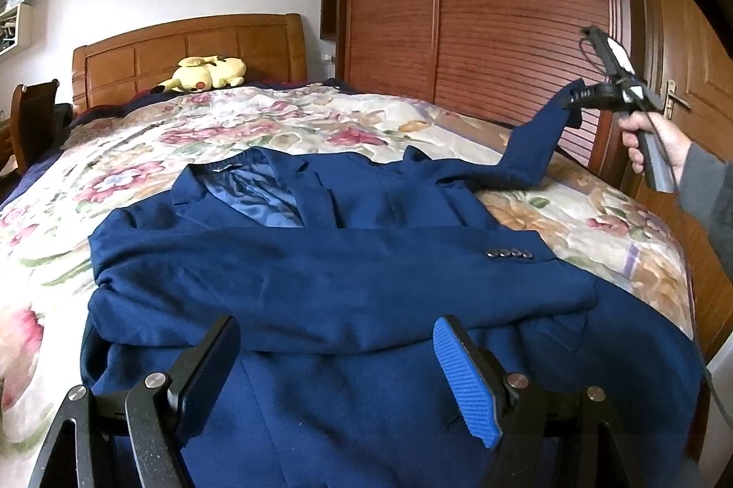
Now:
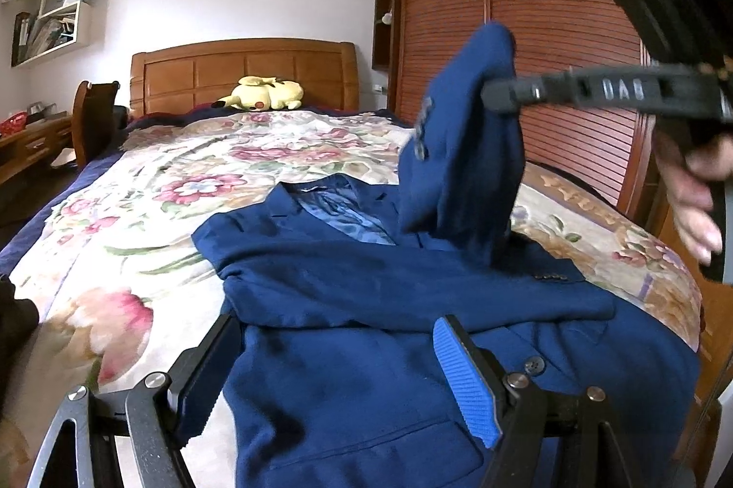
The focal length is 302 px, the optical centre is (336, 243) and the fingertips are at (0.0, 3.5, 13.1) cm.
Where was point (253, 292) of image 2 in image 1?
[111, 304]
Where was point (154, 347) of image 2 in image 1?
[41, 370]
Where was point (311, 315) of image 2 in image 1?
[164, 332]
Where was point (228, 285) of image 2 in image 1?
[93, 296]
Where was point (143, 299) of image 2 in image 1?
[38, 315]
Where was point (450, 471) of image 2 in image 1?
out of view
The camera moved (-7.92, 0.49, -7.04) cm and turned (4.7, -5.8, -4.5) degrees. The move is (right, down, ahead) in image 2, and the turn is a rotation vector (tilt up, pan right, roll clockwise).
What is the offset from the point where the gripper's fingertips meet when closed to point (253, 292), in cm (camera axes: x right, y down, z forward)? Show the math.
In image 1: (111, 304)
Lens distortion: too large to triangulate
Depth by eye ~ 26.0 cm
Right of the camera ~ -7.4 cm
Down from the camera ~ 4.3 cm
From the fingertips = (right, down, depth) - fingertips = (-7.4, 4.3, 26.0) - (0.0, 3.5, 13.1) = (-7.4, 0.8, 12.9) cm
Between the fingers? no
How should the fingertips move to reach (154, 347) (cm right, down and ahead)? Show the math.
In image 1: (41, 370)
Lens distortion: too large to triangulate
Depth by eye ~ 23.0 cm
Right of the camera ~ -16.7 cm
Down from the camera ~ 9.6 cm
From the fingertips = (right, down, depth) - fingertips = (-16.7, 9.6, 23.0) - (0.0, 3.5, 13.1) = (-16.7, 6.1, 9.9) cm
Between the fingers? no
